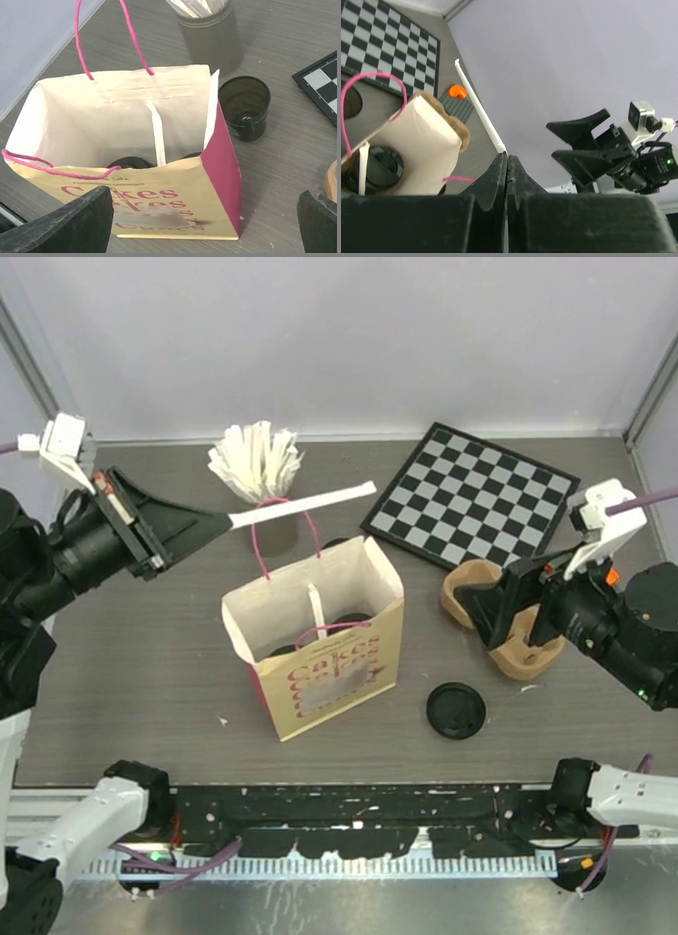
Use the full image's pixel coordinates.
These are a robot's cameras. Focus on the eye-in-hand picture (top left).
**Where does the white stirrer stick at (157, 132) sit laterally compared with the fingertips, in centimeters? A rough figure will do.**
left: 7

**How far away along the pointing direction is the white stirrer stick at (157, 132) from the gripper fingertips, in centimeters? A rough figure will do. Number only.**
22

